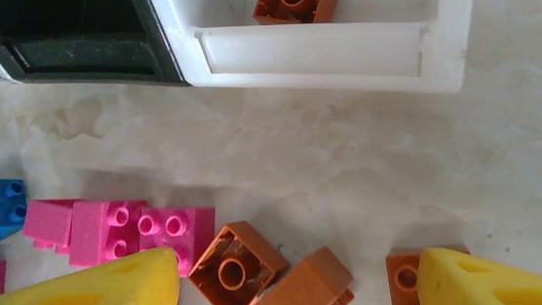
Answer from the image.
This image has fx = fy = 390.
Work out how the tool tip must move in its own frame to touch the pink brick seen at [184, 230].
left 2.1 in / down 2.0 in / forward 2.8 in
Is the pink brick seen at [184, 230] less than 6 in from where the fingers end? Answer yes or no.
yes
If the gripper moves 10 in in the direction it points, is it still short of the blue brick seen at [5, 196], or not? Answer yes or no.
no
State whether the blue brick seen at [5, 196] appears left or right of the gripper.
left
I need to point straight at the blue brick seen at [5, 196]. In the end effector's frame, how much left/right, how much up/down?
left 7.1 in / down 2.7 in
